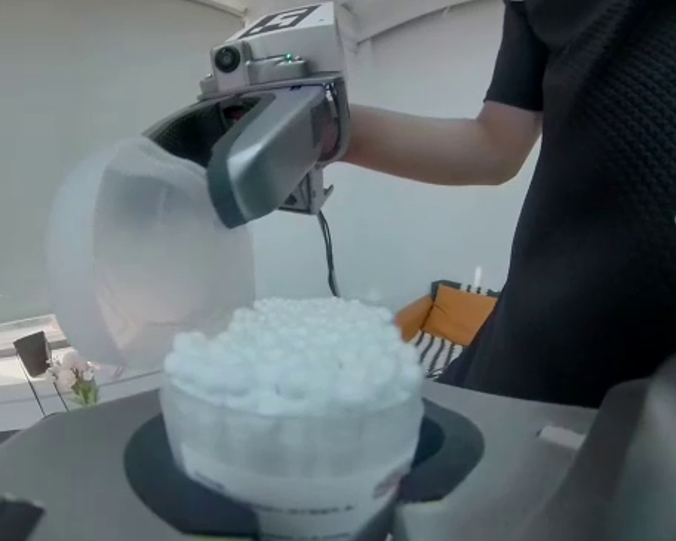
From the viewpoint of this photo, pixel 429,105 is 144 centimetres away.
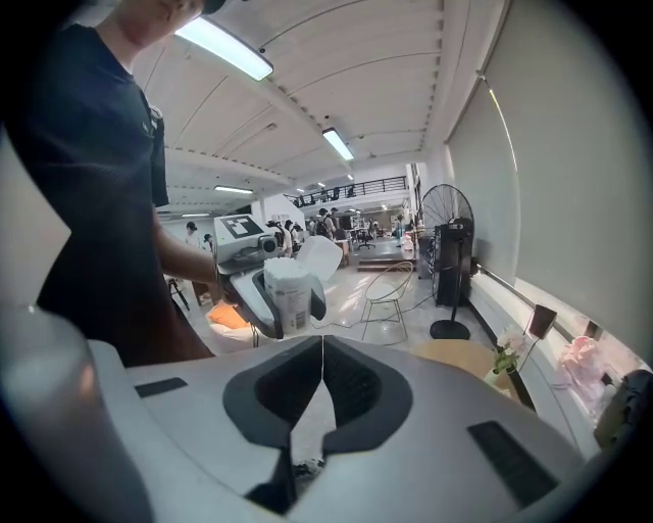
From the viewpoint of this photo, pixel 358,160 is 355 centimetres away.
